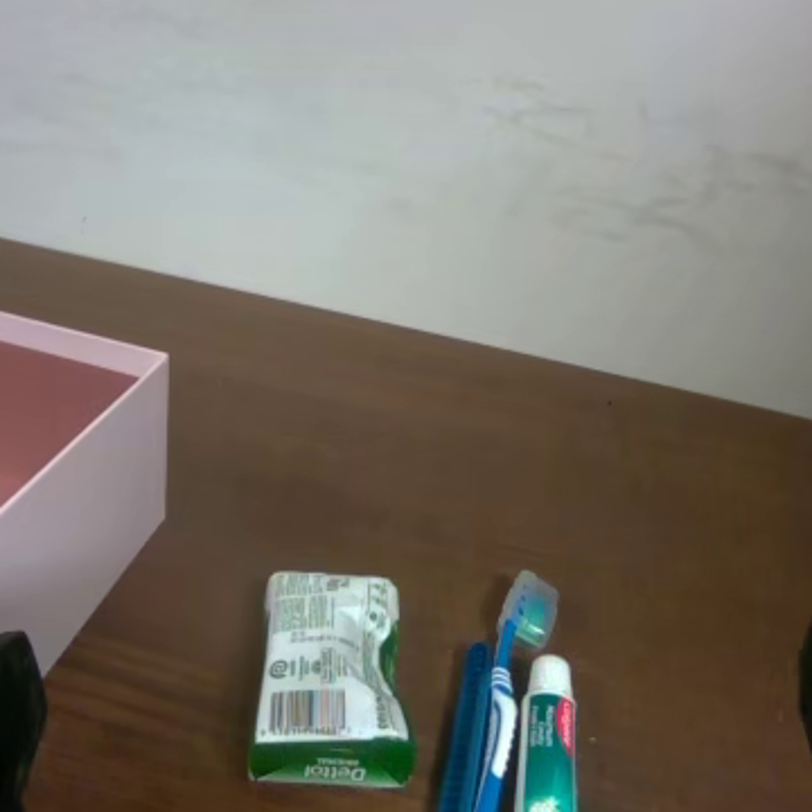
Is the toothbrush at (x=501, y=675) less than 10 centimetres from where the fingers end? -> nope
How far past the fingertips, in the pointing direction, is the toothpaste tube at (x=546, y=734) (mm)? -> 124 millimetres
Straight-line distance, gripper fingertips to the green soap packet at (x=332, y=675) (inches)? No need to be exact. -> 7 inches
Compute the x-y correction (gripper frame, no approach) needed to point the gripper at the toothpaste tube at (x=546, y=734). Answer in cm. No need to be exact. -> right by 6 centimetres; down by 15 centimetres
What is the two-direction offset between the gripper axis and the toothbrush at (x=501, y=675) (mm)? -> right by 44 millimetres; down by 156 millimetres
